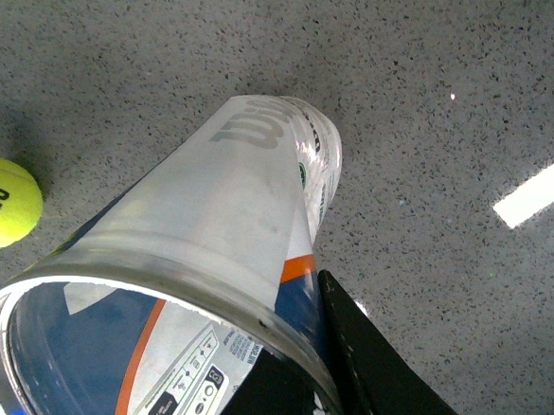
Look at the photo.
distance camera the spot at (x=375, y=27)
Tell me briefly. Roughly 9.1 in from the viewpoint.
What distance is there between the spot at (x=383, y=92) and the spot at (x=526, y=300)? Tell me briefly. Somewhere around 7.1 in.
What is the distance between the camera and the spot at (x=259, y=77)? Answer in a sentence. The camera is 9.8 in from the spot at (x=259, y=77).
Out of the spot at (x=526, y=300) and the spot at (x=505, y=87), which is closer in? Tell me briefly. Closer: the spot at (x=505, y=87)
